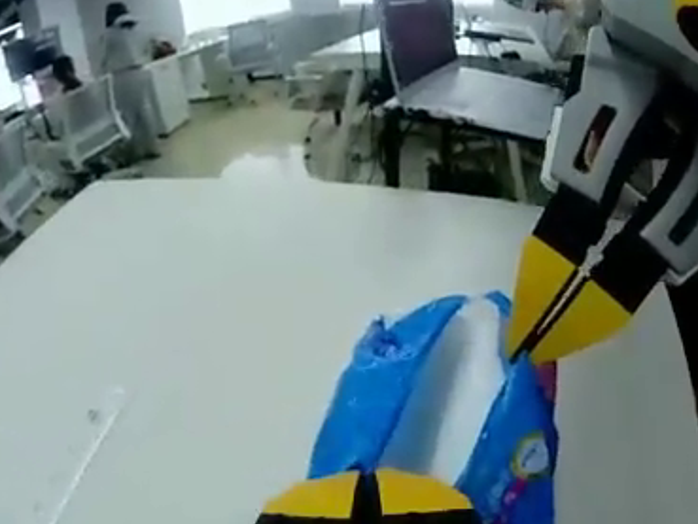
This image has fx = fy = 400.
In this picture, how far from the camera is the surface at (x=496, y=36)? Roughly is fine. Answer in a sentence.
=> The surface at (x=496, y=36) is at a depth of 1.3 meters.
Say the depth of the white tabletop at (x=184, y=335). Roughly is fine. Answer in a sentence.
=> The range from the camera to the white tabletop at (x=184, y=335) is 0.4 meters.
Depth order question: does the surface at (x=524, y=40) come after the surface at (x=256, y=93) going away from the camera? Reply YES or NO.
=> NO
